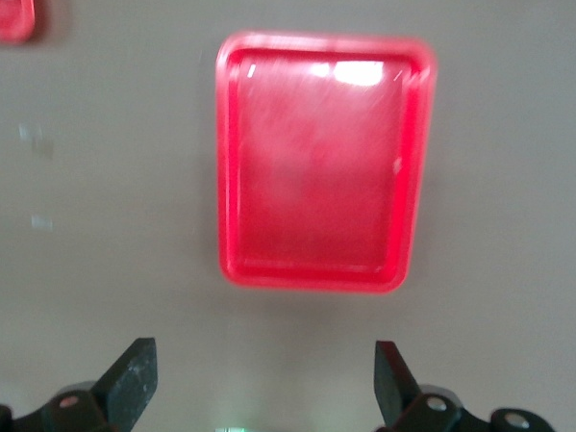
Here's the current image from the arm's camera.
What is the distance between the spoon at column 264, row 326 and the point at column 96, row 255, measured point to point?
Spoon not visible.

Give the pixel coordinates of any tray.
column 325, row 164

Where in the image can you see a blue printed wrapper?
Not in this picture.

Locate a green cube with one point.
No green cube visible.

